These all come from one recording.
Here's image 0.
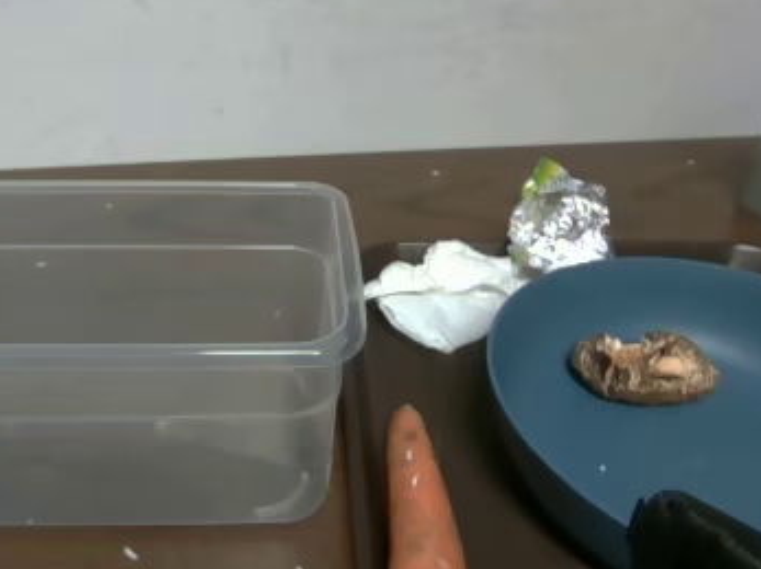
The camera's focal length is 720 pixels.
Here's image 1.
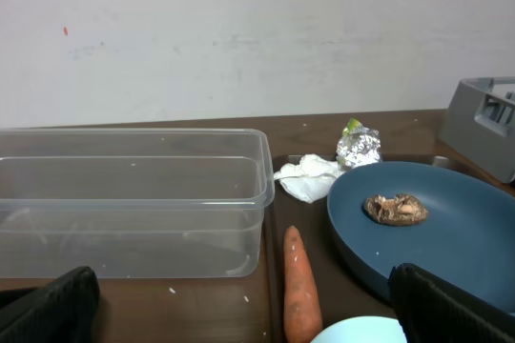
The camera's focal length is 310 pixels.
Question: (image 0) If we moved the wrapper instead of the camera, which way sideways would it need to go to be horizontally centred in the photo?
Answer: left

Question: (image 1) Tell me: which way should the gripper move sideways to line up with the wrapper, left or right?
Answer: right

